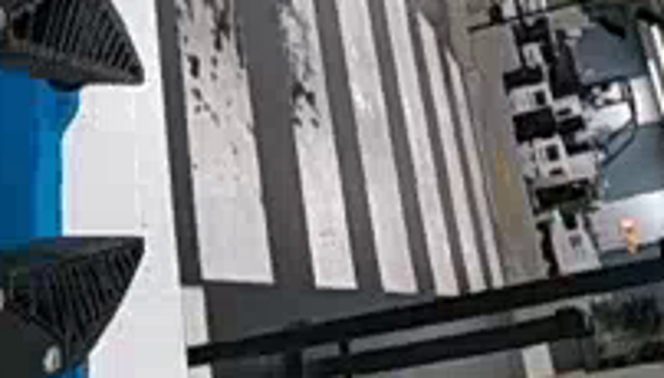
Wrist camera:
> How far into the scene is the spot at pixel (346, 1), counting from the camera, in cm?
371 centimetres
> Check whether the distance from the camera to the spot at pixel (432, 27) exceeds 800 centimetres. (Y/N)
N
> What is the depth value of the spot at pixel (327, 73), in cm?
318 centimetres
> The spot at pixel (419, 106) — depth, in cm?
465 centimetres
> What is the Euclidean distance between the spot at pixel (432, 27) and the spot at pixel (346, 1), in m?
2.16 metres
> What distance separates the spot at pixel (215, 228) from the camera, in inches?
80 inches
